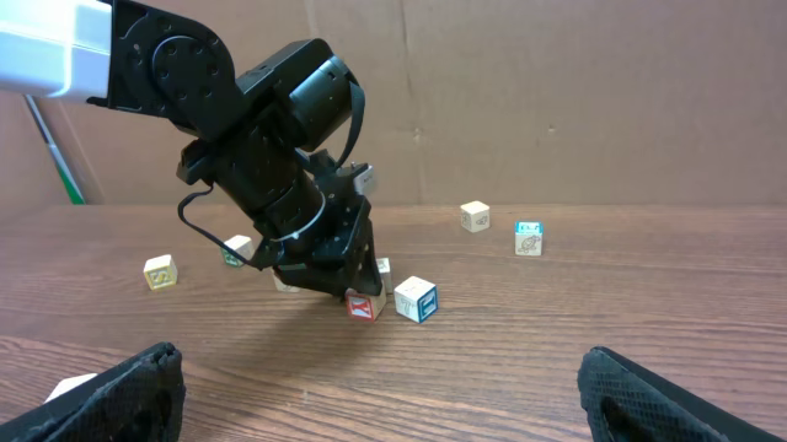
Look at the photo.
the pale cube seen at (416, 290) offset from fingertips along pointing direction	25.5 cm
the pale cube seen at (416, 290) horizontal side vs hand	Right
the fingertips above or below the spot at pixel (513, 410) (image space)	Above
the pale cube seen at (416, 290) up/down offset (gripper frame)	Down: 15.4 cm
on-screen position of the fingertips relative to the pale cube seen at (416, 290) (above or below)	Below
